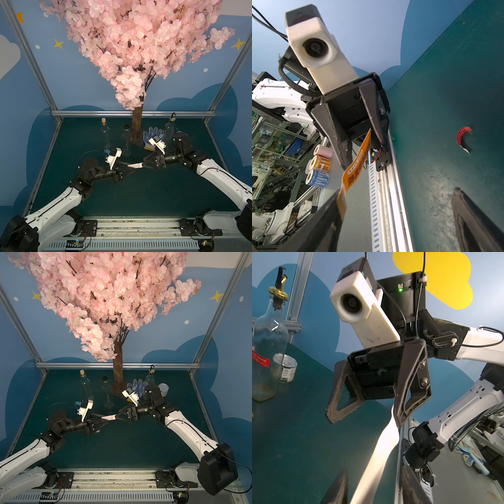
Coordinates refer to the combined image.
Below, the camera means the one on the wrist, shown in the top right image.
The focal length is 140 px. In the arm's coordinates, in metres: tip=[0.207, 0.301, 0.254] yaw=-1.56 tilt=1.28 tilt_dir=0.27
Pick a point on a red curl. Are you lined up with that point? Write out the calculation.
Red curl: pixel (459, 135)
Where the gripper would land if it went straight down: (493, 229)
Gap right in the image ≈ -0.001 m
Gap up in the image ≈ 0.173 m
Image right, in the arm's axes = (cos(yaw), sin(yaw)) = (cos(-1.56), sin(-1.56)) = (0.011, -1.000)
Image up, in the arm's axes = (-sin(yaw), cos(yaw)) = (1.000, 0.011)
Move = gap right × image right + gap up × image up = -0.001 × (0.011, -1.000) + 0.173 × (1.000, 0.011) = (0.173, 0.003) m
New position = tip + move = (0.207, 0.301) + (0.173, 0.003) = (0.380, 0.304) m
Distance to move = √(0.173² + 0.003²) = 0.173 m
Lined up (within 0.02 m)? 0.173 ≥ 0.02, so no
